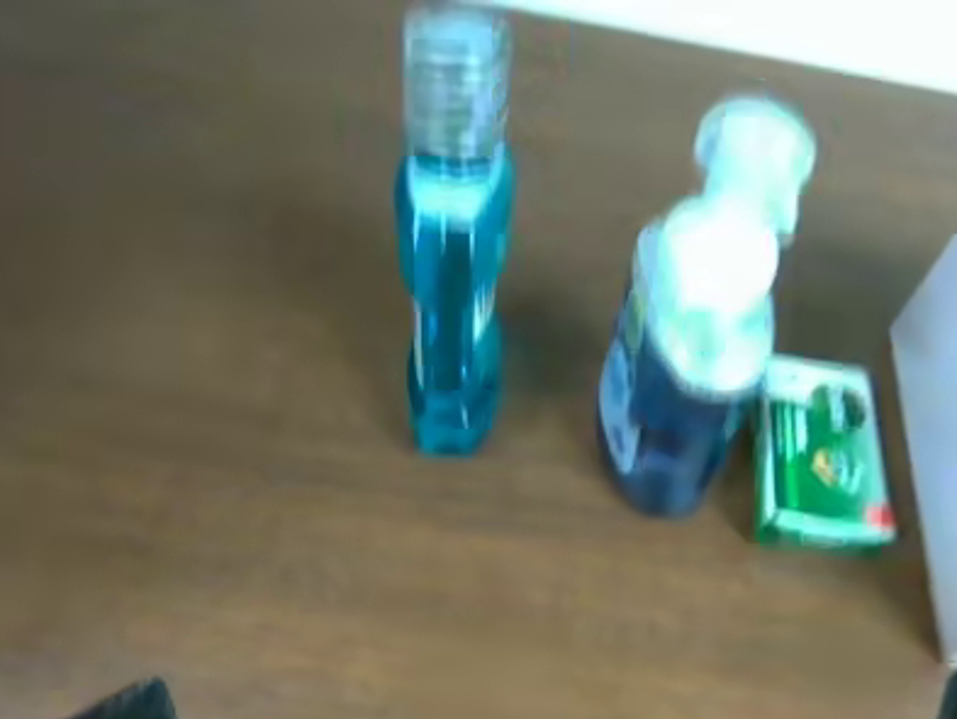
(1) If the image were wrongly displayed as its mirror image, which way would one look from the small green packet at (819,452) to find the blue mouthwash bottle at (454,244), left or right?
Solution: right
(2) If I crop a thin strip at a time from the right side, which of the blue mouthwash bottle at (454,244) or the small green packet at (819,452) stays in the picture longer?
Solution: the blue mouthwash bottle
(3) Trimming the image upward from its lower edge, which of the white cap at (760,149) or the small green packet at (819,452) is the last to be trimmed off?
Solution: the white cap
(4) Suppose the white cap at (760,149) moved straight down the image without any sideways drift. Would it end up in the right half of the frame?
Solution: yes
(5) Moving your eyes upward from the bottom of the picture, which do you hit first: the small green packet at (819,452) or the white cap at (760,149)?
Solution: the small green packet
